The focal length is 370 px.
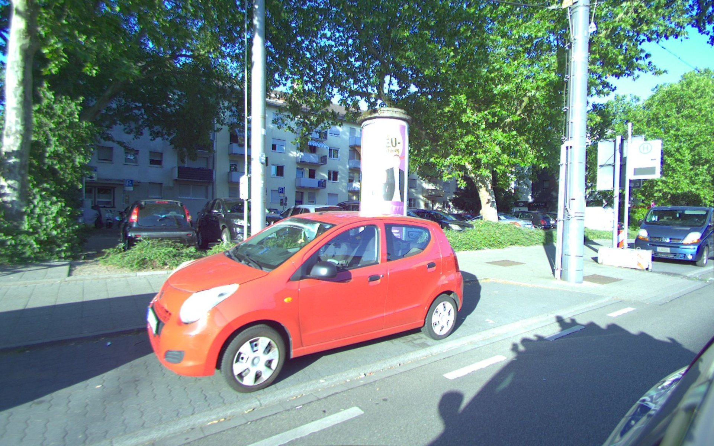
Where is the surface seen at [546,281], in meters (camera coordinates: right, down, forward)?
(4.14, 1.29, 7.85)

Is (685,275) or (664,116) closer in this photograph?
(685,275)

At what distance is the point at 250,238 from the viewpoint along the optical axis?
14.1ft

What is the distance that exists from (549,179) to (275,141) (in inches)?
1430

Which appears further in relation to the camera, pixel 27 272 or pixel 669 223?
pixel 669 223

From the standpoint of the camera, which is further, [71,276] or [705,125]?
[705,125]

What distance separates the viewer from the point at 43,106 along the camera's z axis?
8.81m

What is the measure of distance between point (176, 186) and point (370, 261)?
35.5m

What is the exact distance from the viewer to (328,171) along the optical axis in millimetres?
45494

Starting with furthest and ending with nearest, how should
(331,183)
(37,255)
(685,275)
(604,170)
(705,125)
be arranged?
(331,183) > (705,125) > (604,170) > (685,275) > (37,255)

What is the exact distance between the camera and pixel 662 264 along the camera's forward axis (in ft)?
37.8

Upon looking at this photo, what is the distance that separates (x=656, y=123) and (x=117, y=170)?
4914cm

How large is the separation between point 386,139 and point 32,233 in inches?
332

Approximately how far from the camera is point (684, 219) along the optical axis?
40.8ft

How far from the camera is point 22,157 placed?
24.5 ft

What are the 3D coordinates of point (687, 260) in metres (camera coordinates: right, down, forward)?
(11.58, 1.38, 12.77)

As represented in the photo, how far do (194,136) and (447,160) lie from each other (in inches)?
805

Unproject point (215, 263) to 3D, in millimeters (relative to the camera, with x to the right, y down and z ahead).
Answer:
(-1303, 410, 3526)

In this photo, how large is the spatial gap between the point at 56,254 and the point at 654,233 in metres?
17.1

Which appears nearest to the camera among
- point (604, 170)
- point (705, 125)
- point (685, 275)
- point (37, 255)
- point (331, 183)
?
point (37, 255)

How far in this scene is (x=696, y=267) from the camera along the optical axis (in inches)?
440

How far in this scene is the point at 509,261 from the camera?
1052 centimetres

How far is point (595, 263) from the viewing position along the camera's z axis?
10780mm
